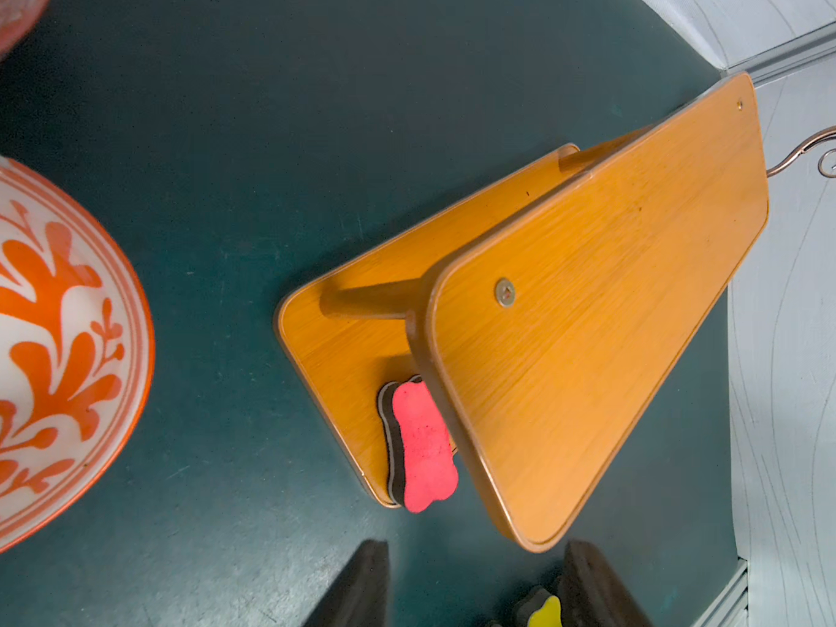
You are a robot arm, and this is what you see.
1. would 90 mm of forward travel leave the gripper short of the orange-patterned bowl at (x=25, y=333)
No
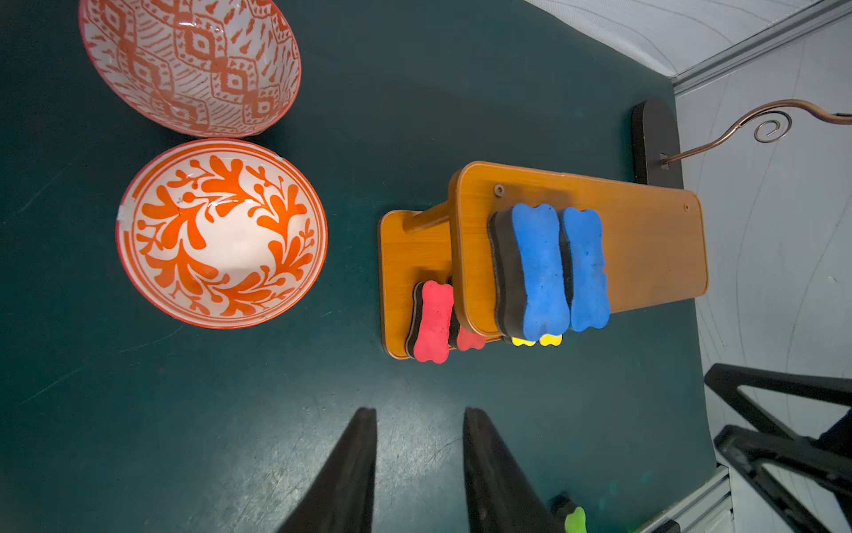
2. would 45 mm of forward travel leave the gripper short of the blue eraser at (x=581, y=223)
Yes
